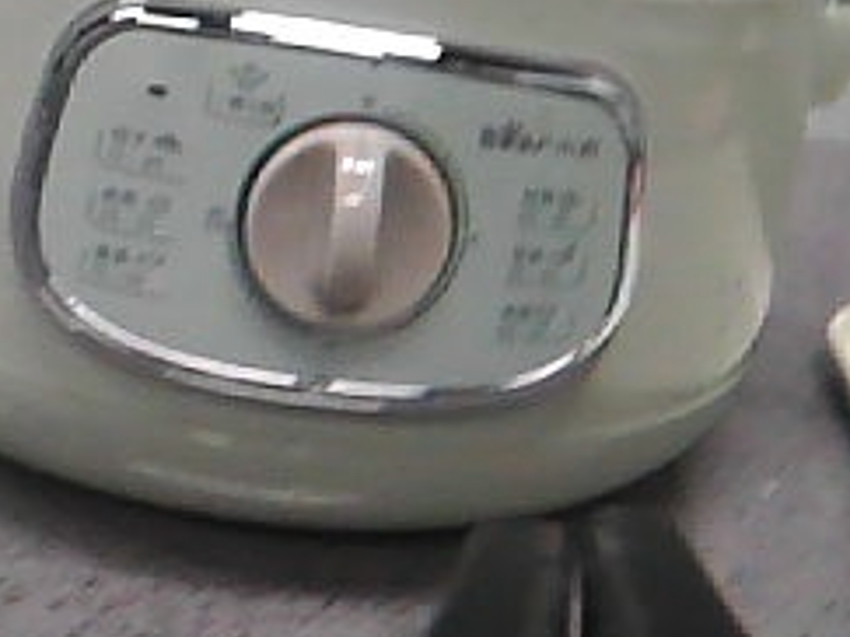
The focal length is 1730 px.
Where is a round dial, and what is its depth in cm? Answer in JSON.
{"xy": [348, 208], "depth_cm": 30.9}
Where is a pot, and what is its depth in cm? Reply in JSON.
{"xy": [295, 145], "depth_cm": 31.3}
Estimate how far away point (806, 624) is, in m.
0.386
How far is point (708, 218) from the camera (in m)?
0.371
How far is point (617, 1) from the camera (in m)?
0.334
